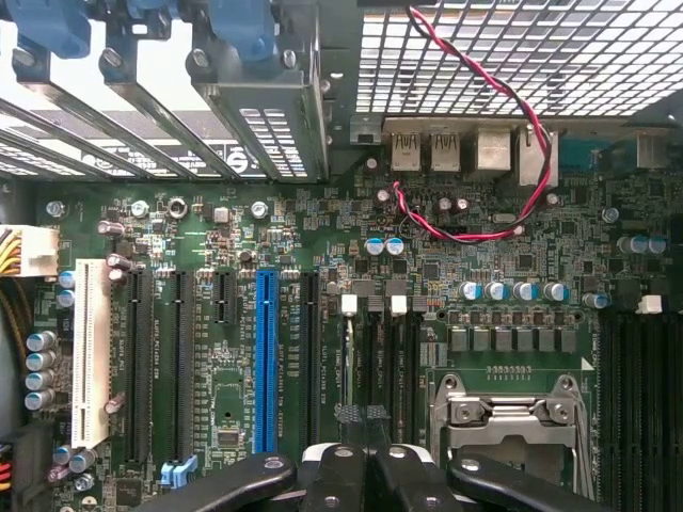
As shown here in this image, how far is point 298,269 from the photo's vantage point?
0.20 m

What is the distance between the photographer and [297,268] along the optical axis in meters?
0.20

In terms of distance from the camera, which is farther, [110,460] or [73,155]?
[110,460]

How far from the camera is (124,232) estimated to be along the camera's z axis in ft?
0.67

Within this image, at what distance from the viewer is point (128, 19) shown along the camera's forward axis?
0.09 m

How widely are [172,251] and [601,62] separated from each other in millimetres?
188

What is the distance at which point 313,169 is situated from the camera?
179mm

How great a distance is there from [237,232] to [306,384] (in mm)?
81

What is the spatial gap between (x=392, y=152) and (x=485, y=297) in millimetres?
83

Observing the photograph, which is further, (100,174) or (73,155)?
(100,174)

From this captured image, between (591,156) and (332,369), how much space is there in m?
0.16

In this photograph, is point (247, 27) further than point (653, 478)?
No

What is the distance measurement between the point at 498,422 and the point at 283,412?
0.10 metres

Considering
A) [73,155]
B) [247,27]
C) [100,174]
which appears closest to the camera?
[247,27]

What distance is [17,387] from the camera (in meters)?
0.20

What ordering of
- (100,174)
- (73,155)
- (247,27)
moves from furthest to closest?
(100,174)
(73,155)
(247,27)

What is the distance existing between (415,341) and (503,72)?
121 millimetres

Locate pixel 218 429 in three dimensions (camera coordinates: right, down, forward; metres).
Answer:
(-0.059, 0.082, 0.203)

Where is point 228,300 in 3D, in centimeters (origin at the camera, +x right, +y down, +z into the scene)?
(-5.2, 1.8, 19.6)

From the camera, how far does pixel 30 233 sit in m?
0.19

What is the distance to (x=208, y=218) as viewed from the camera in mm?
205

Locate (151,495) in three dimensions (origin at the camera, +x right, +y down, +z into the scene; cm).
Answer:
(-9.2, 11.4, 20.1)

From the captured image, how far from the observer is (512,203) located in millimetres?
206
